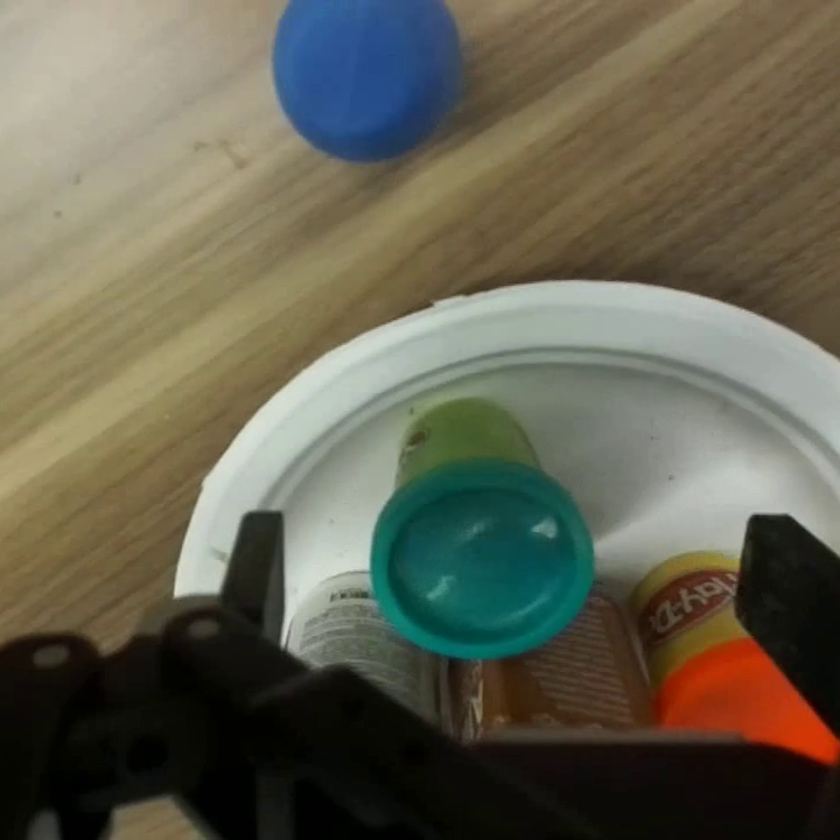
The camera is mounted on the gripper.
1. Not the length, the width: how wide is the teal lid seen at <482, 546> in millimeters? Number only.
49
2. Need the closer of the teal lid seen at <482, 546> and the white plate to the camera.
teal lid
